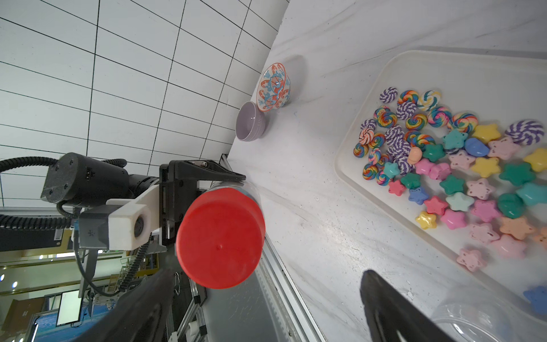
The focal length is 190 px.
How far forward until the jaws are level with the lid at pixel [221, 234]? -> 4.3 cm.
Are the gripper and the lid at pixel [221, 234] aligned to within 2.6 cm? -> No.
